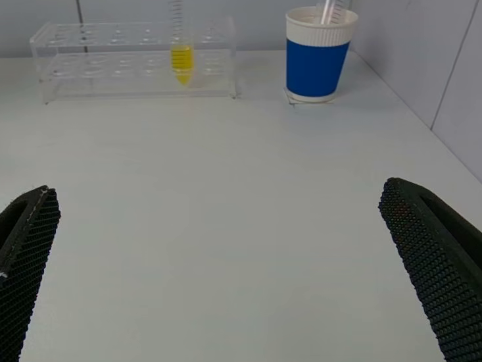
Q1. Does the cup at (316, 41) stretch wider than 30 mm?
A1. Yes

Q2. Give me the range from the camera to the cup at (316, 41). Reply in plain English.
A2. By my estimate, the cup at (316, 41) is 451 mm from the camera.

